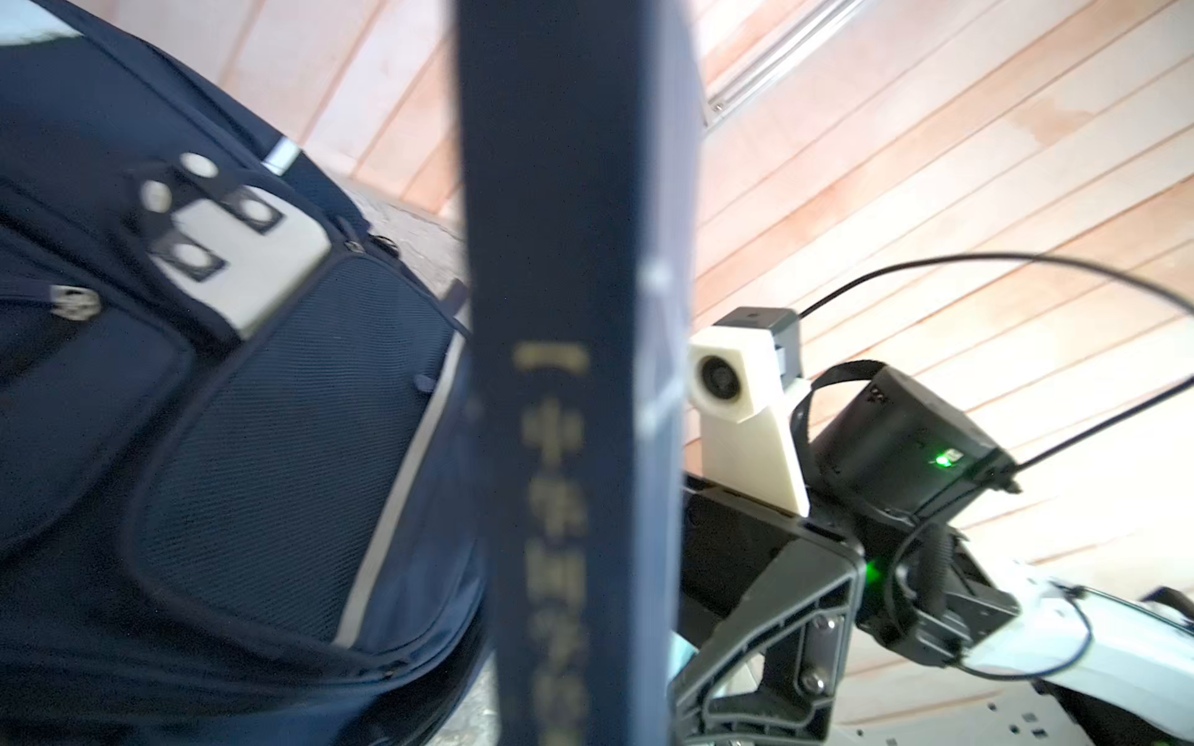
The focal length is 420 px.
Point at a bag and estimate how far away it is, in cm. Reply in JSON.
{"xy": [242, 561], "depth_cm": 17.9}
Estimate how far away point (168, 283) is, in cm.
20.5
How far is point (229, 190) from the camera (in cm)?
26.5
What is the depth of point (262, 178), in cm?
29.0
